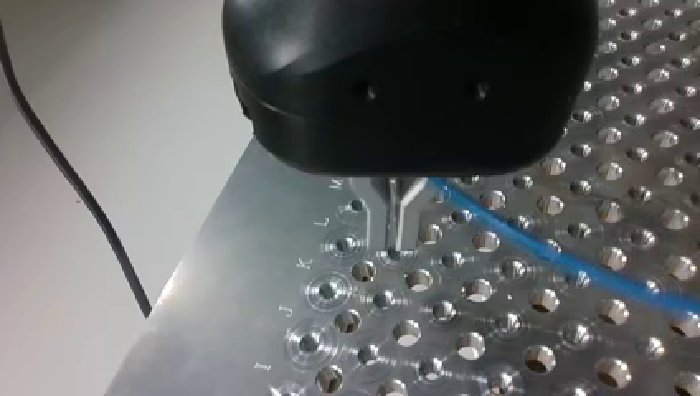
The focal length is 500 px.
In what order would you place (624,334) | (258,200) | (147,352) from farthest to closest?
(258,200)
(147,352)
(624,334)

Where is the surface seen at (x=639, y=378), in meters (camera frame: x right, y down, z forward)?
(0.080, 0.047, 0.142)

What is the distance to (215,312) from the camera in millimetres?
178

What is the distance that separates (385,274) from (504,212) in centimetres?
5.0

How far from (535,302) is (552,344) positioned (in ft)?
0.05

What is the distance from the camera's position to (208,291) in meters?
0.18

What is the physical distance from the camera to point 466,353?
154mm

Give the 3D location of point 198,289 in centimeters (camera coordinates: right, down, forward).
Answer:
(-5.8, 2.8, 18.6)

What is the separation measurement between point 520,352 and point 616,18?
18.5cm

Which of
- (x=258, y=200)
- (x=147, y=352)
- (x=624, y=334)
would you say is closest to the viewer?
(x=624, y=334)

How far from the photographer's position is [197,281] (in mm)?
188

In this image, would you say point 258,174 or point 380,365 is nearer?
point 380,365

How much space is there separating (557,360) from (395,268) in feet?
0.19

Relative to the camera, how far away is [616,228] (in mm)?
174

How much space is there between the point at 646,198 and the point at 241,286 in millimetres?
149

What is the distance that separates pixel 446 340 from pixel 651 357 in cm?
5.8

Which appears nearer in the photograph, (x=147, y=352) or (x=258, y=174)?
(x=147, y=352)

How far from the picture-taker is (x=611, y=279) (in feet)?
0.53

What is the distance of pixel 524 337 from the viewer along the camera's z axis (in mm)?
155

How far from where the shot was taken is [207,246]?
198mm

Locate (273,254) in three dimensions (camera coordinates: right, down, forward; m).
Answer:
(-0.031, 0.016, 0.190)

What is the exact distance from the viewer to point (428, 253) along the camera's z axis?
179 mm
